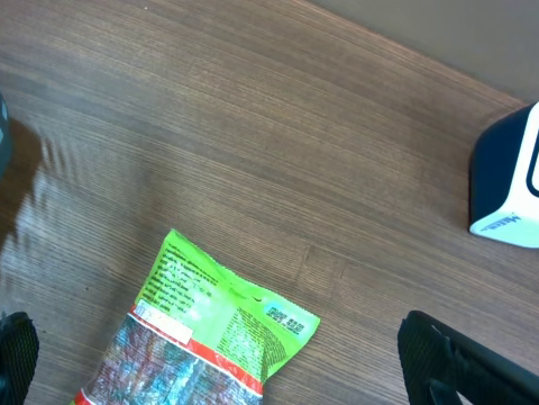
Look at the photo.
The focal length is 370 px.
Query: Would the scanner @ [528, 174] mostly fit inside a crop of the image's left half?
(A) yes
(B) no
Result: (B) no
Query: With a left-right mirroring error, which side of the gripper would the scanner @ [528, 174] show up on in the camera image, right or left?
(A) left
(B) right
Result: (A) left
